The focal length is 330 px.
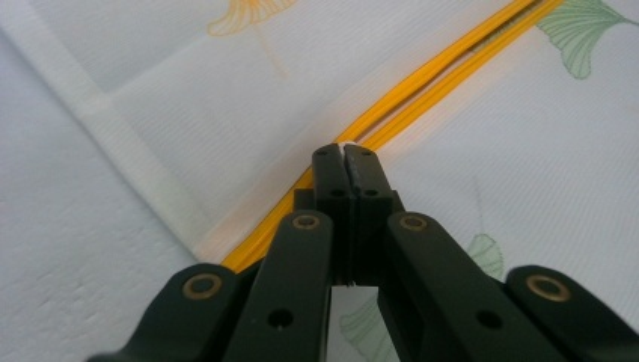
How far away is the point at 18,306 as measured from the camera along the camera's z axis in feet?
0.323

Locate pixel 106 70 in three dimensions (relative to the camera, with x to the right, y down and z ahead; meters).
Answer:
(-0.074, -0.038, 0.113)

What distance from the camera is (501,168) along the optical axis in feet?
0.449

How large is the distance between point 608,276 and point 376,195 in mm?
130

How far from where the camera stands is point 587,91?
152 millimetres

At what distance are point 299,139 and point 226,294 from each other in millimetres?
76

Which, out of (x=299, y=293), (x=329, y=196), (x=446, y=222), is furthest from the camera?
(x=446, y=222)

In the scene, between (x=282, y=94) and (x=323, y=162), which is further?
(x=282, y=94)

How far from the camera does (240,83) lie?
0.121 metres

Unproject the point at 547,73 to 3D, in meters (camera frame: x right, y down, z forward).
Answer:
(0.106, -0.049, 0.149)

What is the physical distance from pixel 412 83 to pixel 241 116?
71 mm

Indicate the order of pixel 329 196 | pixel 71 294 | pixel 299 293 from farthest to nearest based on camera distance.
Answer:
pixel 71 294 > pixel 329 196 > pixel 299 293

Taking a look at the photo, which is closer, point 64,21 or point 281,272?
point 281,272

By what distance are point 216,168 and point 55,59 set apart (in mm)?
65

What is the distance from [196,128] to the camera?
11.6 centimetres

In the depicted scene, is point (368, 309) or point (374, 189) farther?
point (368, 309)

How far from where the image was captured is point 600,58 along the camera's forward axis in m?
0.155

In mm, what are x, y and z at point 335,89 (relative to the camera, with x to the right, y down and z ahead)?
(7, -36, 129)

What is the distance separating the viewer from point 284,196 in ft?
0.356

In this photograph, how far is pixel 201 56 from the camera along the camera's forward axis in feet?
0.393

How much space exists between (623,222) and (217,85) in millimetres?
184

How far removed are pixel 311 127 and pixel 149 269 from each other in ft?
0.247

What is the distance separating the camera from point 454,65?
0.463 feet
